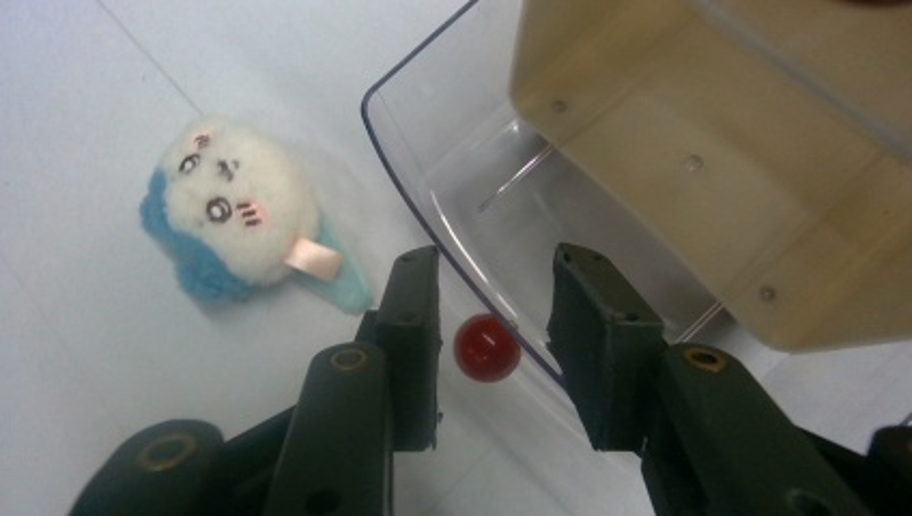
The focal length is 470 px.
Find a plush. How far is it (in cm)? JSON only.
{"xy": [229, 209], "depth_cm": 14.7}
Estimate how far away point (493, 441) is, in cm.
15.5
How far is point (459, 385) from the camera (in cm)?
16.0
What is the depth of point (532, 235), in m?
0.18
